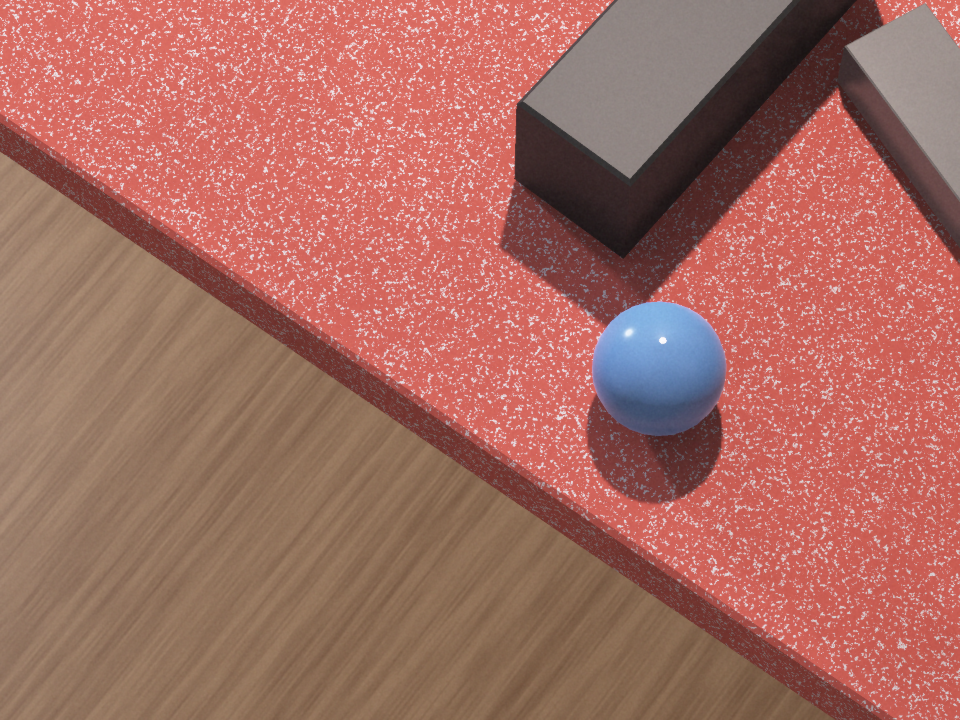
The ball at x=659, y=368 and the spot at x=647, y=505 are 5 cm apart.
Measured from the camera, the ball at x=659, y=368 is 102 cm away.
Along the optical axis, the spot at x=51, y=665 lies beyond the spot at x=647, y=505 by 95 cm.
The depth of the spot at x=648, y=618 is 201 cm.
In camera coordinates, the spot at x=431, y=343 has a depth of 107 cm.
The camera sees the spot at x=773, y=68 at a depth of 108 cm.
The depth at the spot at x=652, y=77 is 104 cm.
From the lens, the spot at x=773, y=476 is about 105 cm away.
